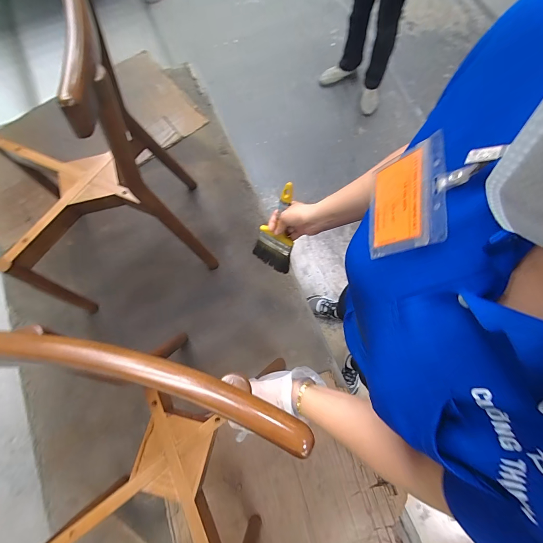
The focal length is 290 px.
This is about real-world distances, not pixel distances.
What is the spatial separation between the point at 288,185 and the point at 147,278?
2.187 feet

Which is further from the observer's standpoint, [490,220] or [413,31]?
[413,31]

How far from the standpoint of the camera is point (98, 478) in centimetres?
93.6

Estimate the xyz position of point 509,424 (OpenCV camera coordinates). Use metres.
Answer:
(0.160, 0.103, 0.193)

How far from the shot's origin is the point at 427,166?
255 mm

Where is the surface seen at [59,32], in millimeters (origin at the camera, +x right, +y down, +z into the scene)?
(-1317, -1484, 1781)

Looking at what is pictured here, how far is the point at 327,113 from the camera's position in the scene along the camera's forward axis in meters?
1.758

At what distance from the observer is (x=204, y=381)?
11.08 inches

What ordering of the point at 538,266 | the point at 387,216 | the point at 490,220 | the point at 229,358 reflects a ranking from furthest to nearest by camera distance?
the point at 229,358, the point at 387,216, the point at 490,220, the point at 538,266

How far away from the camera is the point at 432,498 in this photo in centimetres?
34.5

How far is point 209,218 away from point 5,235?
2.615ft

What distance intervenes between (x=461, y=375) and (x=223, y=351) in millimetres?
875

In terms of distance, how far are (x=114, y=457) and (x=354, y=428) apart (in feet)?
3.072

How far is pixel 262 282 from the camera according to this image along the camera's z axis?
1.085 metres

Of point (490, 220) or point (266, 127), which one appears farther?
point (266, 127)

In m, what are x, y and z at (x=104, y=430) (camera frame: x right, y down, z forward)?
(-0.581, 0.555, 0.999)

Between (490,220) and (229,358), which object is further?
(229,358)

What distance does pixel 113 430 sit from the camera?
3.300 ft

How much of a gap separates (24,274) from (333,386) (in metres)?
0.950

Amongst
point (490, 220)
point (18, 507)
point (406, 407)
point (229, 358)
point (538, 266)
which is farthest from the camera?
point (18, 507)

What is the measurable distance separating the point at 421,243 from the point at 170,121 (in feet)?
4.317

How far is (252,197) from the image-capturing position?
1.188 metres

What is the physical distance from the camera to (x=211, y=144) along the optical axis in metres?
1.245
